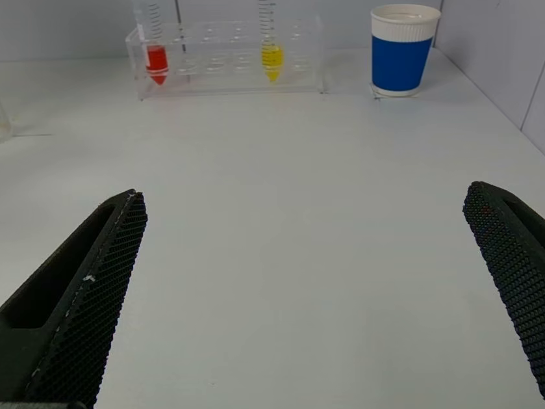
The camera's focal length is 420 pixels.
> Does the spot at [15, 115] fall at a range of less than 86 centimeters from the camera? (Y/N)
Y.
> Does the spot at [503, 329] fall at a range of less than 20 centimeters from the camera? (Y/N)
N.
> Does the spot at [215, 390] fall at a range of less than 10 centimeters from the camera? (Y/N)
N.
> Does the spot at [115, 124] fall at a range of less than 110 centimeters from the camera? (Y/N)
Y.
